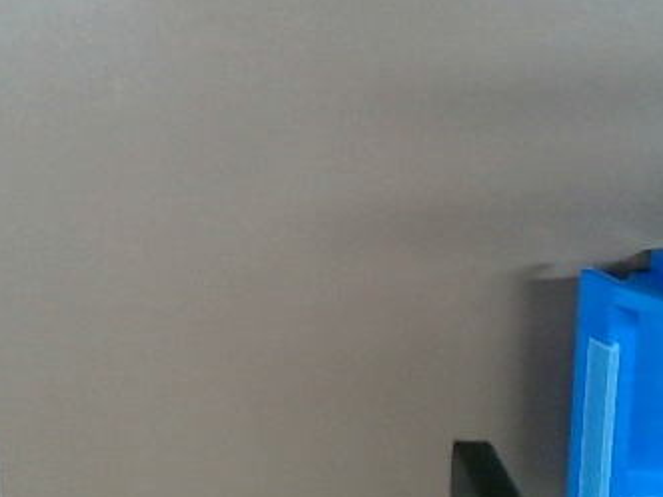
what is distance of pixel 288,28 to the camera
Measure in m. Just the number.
0.554
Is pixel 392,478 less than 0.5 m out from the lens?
no
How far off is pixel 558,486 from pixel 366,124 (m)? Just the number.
0.349
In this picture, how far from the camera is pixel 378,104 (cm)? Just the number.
57.5
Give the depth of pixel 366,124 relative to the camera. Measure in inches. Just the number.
22.8
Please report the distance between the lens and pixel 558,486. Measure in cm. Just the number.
67.8
